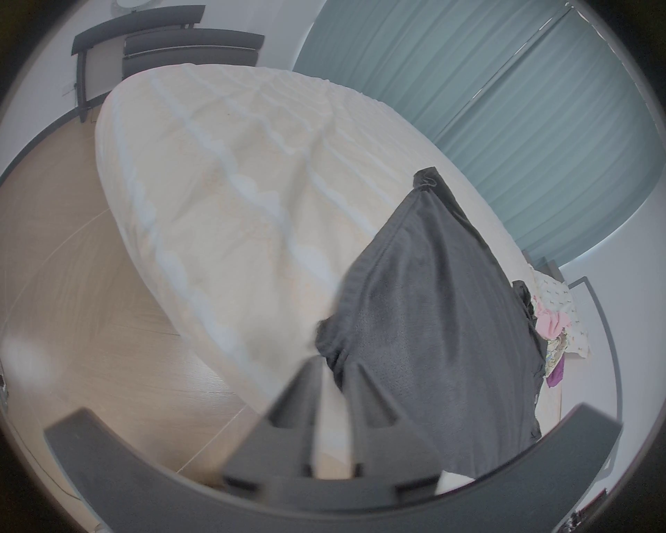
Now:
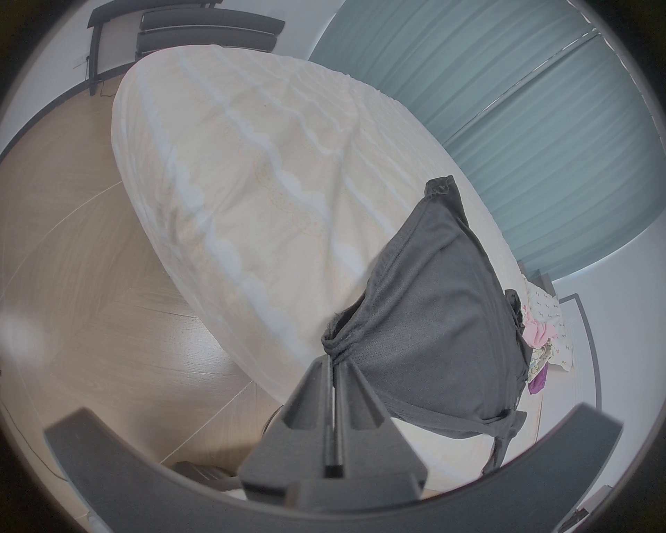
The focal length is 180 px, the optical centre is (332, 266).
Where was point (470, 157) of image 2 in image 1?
[461, 150]
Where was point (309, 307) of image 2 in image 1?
[261, 323]
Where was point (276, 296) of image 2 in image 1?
[223, 311]
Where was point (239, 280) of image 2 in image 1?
[186, 296]
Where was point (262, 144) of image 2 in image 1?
[218, 151]
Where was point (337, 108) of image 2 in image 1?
[310, 109]
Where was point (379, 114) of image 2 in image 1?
[359, 113]
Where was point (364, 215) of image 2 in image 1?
[334, 212]
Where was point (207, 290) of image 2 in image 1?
[168, 307]
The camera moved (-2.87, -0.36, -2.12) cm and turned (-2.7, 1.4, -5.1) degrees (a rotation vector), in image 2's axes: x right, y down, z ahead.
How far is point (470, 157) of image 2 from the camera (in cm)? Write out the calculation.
In image 1: (461, 150)
Lens distortion: too large to triangulate
Depth ≈ 108.9 cm
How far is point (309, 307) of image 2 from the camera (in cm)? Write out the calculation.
In image 1: (261, 323)
Lens distortion: small
Without the rotation = (261, 323) rotated by (2.7, -1.4, 5.1) degrees = (252, 308)
Shift in x = 252 - 309 = -57 px
Pixels from centre = 252 - 332 = -80 px
Depth = (focal length · move right - pixels from centre · move ahead) / shift = (180 · (-2.87) - (-80) · (-2.12)) / (-57) = (-516.6 - 169.6) / (-57) = -686.2 / (-57) = 12.0 cm
